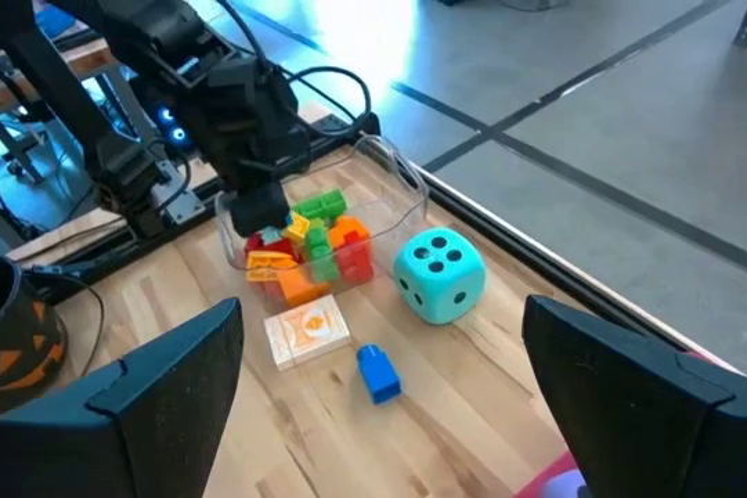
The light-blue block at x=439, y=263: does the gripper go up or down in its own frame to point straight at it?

You'd move down.

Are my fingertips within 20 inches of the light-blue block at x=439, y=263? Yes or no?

yes

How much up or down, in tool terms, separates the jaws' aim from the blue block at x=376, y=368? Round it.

Move 9 inches down.

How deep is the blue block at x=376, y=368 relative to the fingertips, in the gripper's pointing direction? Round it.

I'd say 12 inches.

